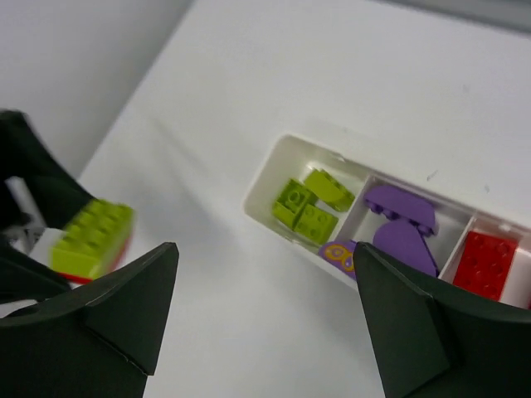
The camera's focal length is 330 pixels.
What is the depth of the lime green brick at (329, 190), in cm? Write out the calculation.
Physical size ≈ 2.4 cm
Opposite edges: (322, 200), (337, 181)
Size in pixels = √((337 − 322)² + (200 − 181)²) = 24 px
Depth = focal length × physical size ÷ size in pixels = 330 × 2.4 ÷ 24 = 33.0 cm
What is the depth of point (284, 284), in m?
0.34
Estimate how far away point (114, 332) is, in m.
0.09
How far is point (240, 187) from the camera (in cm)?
41.4
